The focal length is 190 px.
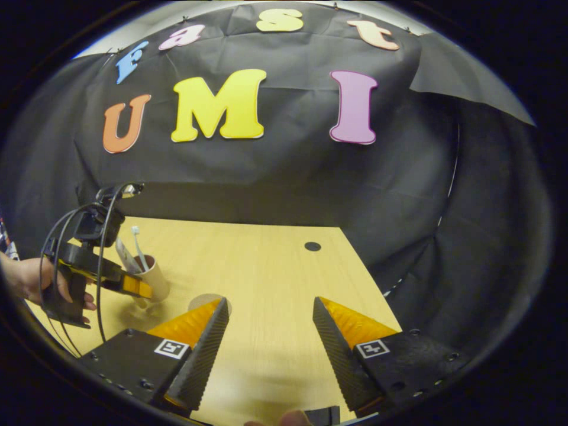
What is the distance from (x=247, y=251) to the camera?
0.545 m

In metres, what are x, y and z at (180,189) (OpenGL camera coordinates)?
(-0.399, 0.106, -0.656)

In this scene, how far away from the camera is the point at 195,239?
57.8 centimetres

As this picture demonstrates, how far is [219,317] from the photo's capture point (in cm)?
11.3

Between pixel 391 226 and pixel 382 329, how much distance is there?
0.690 m

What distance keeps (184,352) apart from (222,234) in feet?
1.963

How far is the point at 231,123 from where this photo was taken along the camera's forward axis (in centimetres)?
58.0

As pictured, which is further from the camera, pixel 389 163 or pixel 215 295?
pixel 389 163

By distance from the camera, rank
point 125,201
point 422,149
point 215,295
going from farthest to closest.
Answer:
1. point 125,201
2. point 422,149
3. point 215,295

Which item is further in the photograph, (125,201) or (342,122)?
(125,201)

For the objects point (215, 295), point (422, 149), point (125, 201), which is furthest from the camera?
point (125, 201)

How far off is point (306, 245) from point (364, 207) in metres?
0.279

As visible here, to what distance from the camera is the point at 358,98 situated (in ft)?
1.614

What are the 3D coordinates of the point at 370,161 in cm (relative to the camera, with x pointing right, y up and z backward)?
(30.2, 20.5, -59.4)

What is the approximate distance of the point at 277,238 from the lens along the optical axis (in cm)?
63.6

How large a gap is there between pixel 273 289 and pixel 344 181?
0.467 meters

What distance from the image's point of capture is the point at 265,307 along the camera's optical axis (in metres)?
0.341

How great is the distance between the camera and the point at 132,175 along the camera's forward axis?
0.603m

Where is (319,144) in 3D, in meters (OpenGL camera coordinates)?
(0.121, 0.259, -0.587)

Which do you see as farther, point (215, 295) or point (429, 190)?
point (429, 190)

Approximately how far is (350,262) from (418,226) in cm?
37.4

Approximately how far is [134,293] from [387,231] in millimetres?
809

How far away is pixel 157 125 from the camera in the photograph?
552 mm
